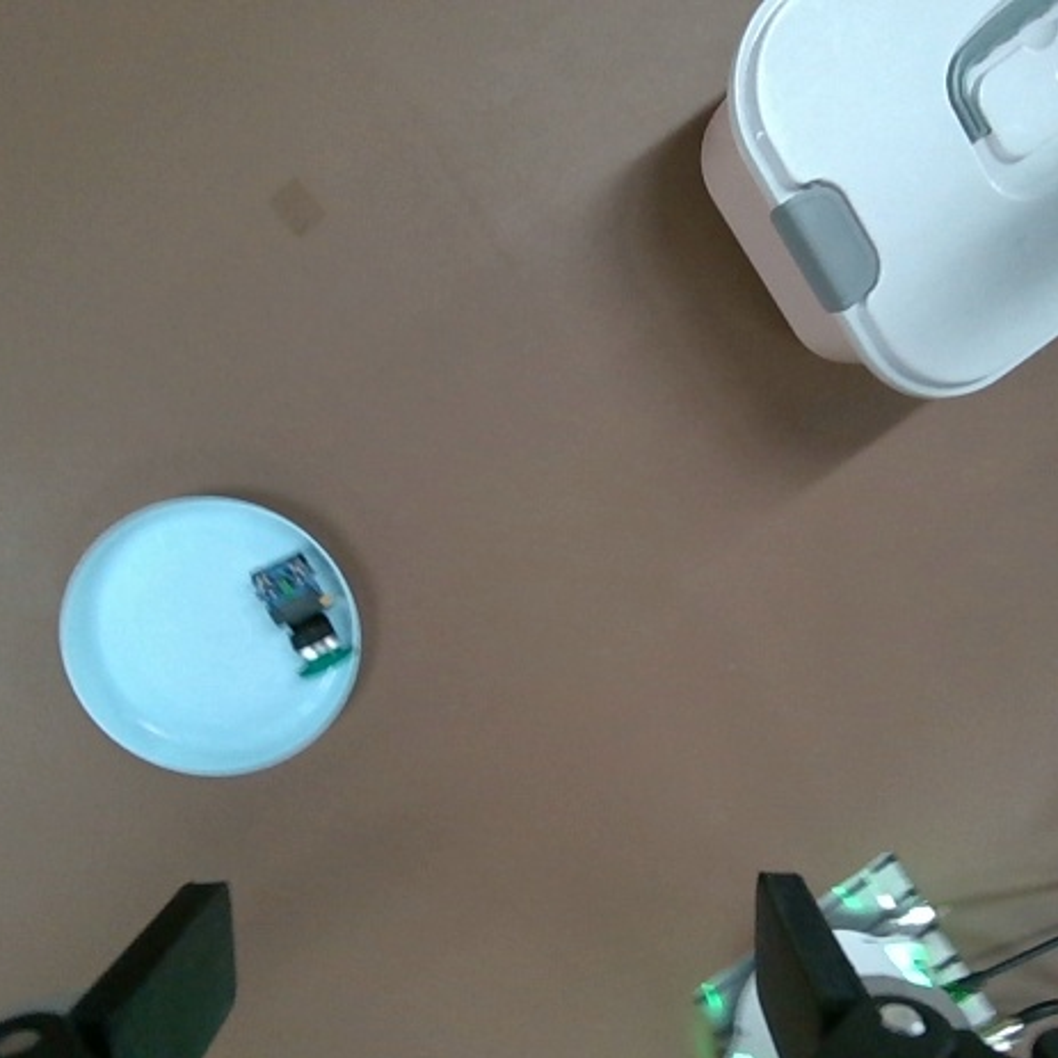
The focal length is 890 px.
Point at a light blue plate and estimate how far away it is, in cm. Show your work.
Position in the image: (179, 663)
Opposite edges: (106, 532), (313, 739)
Apparent size = sqrt((313 - 106)^2 + (739 - 532)^2) = 293 px
True size: about 18.7 cm
Distance = focal length * true size / apparent size = 890 * 18.7 / 293 = 56.8 cm
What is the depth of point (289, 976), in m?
0.642
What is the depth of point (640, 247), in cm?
59.4
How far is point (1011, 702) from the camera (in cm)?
70.5
